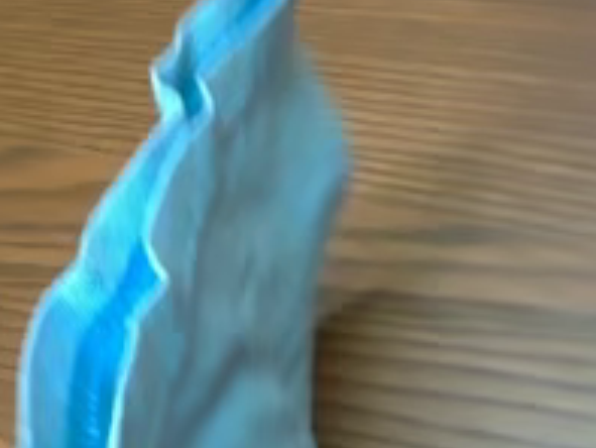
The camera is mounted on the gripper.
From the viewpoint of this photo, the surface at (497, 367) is 32 centimetres away.
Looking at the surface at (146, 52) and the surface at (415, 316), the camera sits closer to the surface at (415, 316).
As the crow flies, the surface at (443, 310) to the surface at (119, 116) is 15 centimetres.
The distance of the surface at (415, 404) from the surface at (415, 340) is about 2 centimetres.
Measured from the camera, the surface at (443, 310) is 33 centimetres away.
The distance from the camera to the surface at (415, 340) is 33 centimetres.
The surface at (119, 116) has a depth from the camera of 40 centimetres.
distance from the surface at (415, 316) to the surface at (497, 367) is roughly 3 centimetres
